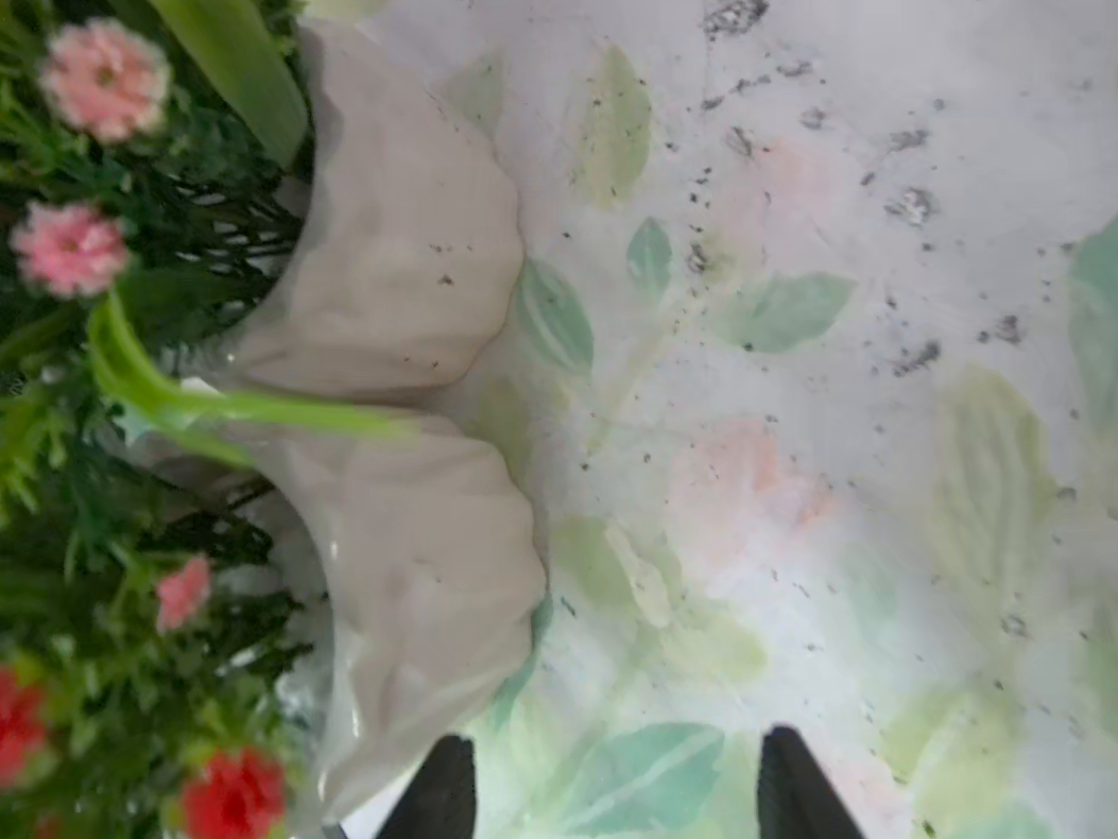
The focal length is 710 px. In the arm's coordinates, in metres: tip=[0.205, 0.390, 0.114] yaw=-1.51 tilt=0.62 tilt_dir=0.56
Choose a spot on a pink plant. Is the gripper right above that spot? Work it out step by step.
Pink plant: at (69, 245)
Going straight down, the gripper lands at: (732, 590)
Gap right in the picture ≈ -0.048 m
Gap up in the picture ≈ 0.060 m
Picture right, in the arm's axes = (cos(yaw), sin(yaw)) = (cos(-1.51), sin(-1.51)) = (0.061, -0.998)
Picture up, in the arm's axes = (-sin(yaw), cos(yaw)) = (0.998, 0.061)
Move = gap right · picture right + gap up · picture up = -0.048 · (0.061, -0.998) + 0.060 · (0.998, 0.061) = (0.057, 0.052) m
New position = tip + move = (0.205, 0.390) + (0.057, 0.052) = (0.262, 0.442) m
Distance to move = √(0.057² + 0.052²) = 0.077 m
Lined up (within 0.02 m)? 0.077 ≥ 0.02, so no
